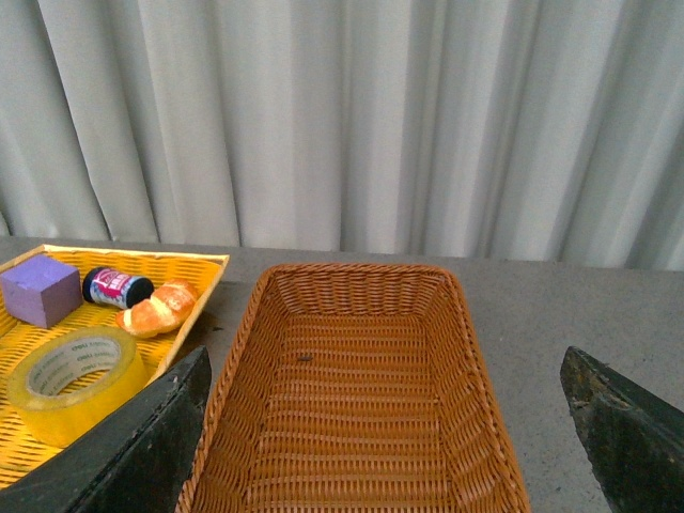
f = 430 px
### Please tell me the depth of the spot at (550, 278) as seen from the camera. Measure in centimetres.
66.0 centimetres

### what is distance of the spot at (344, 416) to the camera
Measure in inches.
16.3 inches

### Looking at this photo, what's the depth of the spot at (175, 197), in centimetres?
68.0 centimetres

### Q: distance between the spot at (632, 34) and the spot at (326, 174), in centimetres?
45.3 centimetres

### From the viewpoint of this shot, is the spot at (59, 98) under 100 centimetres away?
yes

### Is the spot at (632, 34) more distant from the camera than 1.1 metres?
no

